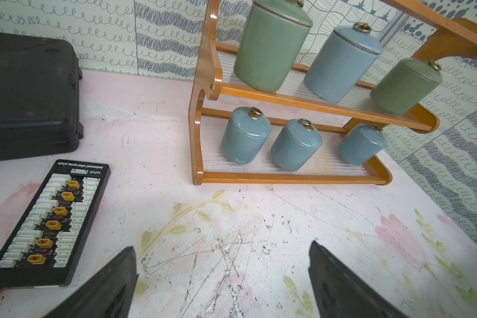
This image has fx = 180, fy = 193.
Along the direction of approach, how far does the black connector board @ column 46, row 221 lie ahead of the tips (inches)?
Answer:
About 3.6 inches along the axis.
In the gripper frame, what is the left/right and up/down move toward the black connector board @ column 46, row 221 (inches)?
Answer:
Go 8.2 inches to the left and 2.8 inches down.
